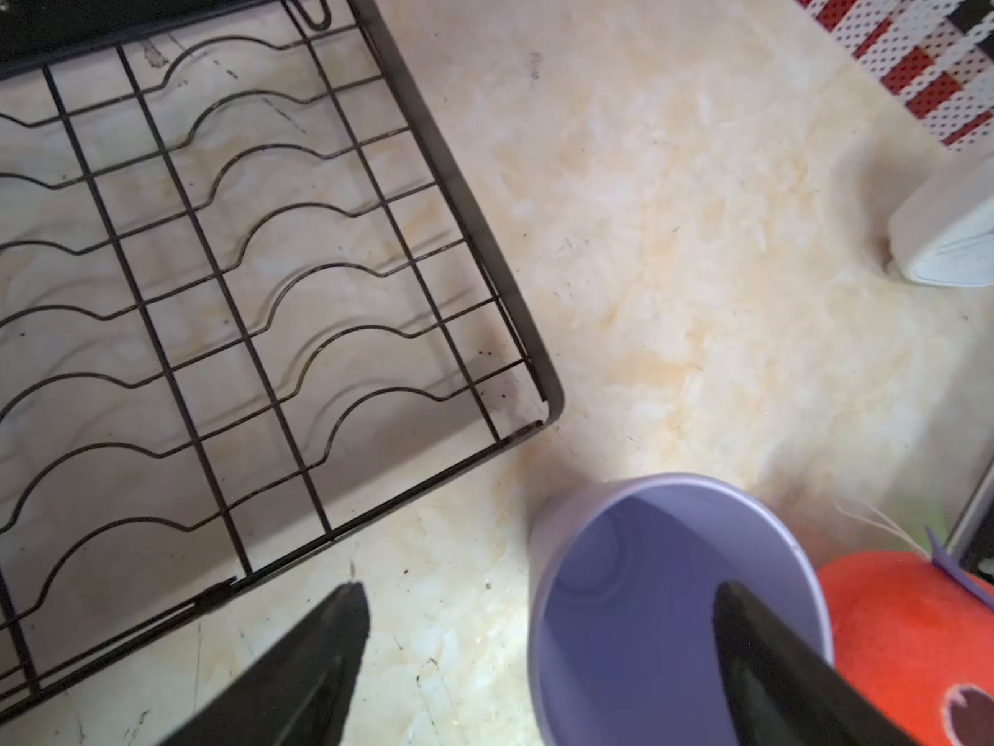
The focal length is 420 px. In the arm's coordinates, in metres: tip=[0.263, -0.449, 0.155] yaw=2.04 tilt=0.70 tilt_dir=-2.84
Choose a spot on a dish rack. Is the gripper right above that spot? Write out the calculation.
Dish rack: at (238, 340)
Spot straight below the gripper: (504, 525)
Offset right in the picture ≈ -0.138 m
Offset up in the picture ≈ 0.089 m
Picture right, in the arm's axes = (cos(yaw), sin(yaw)) = (cos(2.04), sin(2.04)) = (-0.452, 0.892)
Picture up, in the arm's axes = (-sin(yaw), cos(yaw)) = (-0.892, -0.452)
Move = offset right × picture right + offset up × picture up = -0.138 × (-0.452, 0.892) + 0.089 × (-0.892, -0.452) = (-0.017, -0.163) m
Goal = tip + move = (0.263, -0.449) + (-0.017, -0.163) = (0.246, -0.612) m
Length of the move = √((-0.017)² + (-0.163)²) = 0.164 m
Lined up (within 0.02 m)? 0.164 ≥ 0.02, so no
